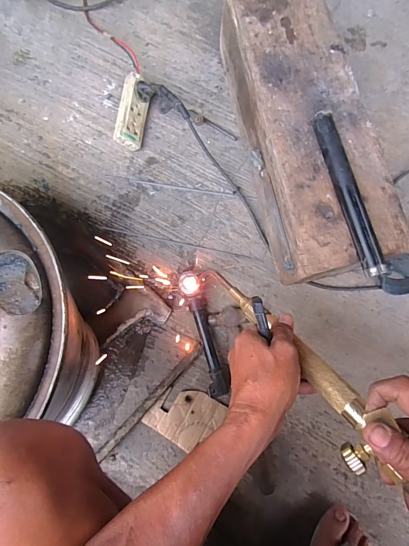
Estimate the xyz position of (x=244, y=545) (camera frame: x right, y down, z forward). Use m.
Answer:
(0.062, 0.419, 0.513)

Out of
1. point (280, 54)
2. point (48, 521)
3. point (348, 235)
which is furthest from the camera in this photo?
point (280, 54)

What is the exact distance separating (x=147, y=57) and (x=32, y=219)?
463 millimetres

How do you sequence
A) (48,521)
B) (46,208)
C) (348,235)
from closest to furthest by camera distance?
(48,521) → (348,235) → (46,208)

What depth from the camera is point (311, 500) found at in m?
0.54

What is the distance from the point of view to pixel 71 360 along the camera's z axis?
482 mm

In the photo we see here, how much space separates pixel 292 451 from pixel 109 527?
0.39 meters

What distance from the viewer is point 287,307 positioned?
593mm

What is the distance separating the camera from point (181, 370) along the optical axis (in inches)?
21.56

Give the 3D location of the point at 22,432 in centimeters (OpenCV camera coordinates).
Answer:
(-14.0, 12.3, 25.7)

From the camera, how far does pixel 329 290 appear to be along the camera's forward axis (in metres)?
0.60

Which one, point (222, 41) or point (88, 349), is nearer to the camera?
point (88, 349)

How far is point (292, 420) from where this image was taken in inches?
21.91

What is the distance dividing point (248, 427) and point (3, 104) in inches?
29.10

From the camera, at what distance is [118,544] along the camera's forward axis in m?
0.23

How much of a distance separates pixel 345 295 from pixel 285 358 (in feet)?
1.09

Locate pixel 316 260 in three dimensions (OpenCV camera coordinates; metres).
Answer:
(0.153, -0.017, 0.456)

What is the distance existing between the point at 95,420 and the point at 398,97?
0.84m

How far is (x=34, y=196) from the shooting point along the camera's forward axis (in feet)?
2.05

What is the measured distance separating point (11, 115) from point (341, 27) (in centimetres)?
70.4

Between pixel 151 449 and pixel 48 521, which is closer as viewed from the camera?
pixel 48 521

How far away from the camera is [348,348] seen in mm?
578
